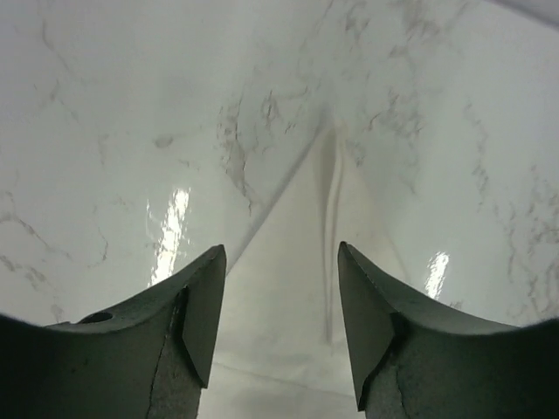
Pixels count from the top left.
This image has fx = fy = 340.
the spot at pixel column 163, row 387 or the spot at pixel column 193, row 90 farther away: spot at pixel column 193, row 90
the spot at pixel column 163, row 387 ↔ the spot at pixel column 111, row 23 distance (cm): 22.2
dist the spot at pixel column 45, row 115 to the spot at pixel column 193, row 90 (cm): 9.4
distance camera to the spot at pixel column 191, row 44 (cm): 21.9
depth of the spot at pixel column 424, row 126 (cm): 25.0
